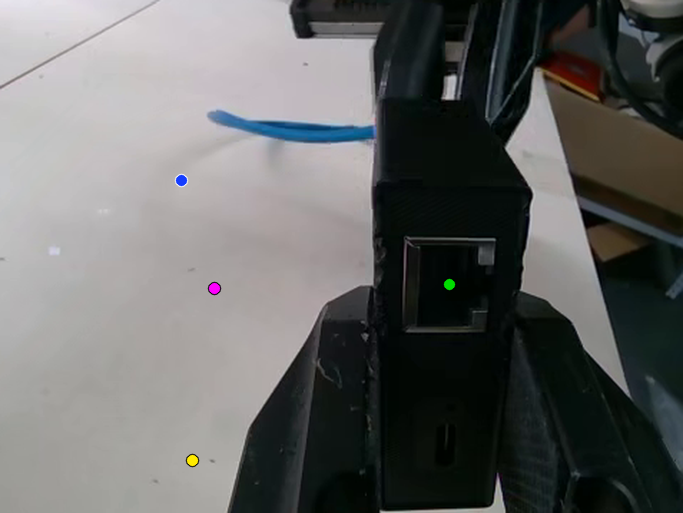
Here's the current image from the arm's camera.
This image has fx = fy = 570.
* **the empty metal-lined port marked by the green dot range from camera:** 3.0 inches
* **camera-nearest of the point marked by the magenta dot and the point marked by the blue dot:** the point marked by the magenta dot
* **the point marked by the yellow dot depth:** 8.0 inches
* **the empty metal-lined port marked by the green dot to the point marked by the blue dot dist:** 10.7 inches
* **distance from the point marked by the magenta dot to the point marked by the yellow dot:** 3.4 inches
